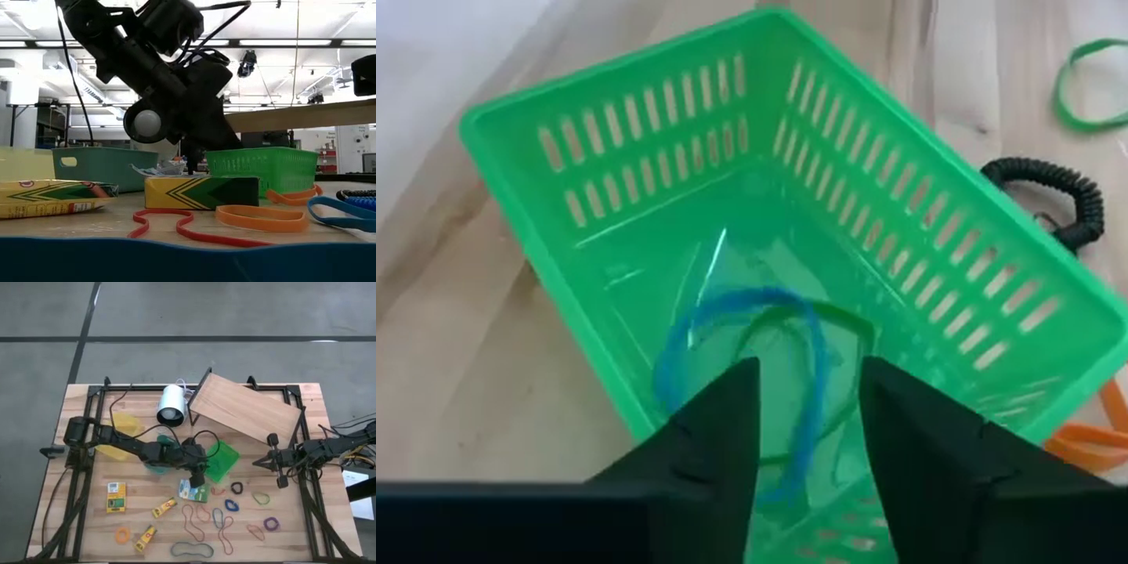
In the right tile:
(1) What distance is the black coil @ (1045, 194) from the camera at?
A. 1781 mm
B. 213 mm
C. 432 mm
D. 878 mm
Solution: B
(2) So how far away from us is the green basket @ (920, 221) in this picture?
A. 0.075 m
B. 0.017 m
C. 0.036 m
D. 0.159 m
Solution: D
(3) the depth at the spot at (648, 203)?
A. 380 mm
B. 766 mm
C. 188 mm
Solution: C
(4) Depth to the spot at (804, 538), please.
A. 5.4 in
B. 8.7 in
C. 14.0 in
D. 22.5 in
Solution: A
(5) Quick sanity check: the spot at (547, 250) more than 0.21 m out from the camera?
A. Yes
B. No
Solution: B
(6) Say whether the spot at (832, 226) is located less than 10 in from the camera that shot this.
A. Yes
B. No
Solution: A
